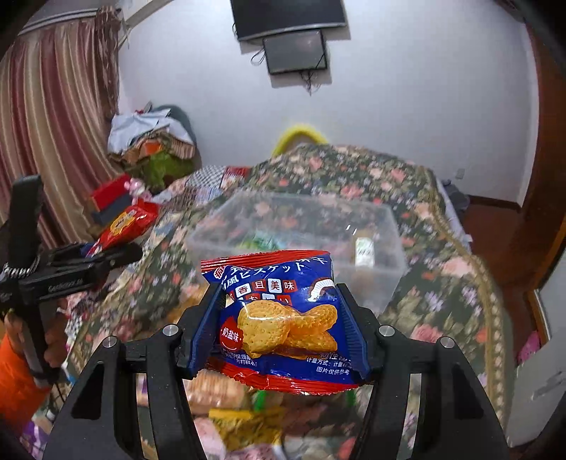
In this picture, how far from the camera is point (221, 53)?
Approximately 1.158 m.
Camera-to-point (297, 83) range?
Approximately 1.218 m.
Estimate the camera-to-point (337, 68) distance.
Approximately 1.078 m.
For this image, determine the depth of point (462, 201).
Approximately 1.041 m.
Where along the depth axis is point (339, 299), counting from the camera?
Approximately 0.099 m.
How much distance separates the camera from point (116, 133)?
Approximately 1.272 m.
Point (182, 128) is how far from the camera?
Approximately 1.443 m.
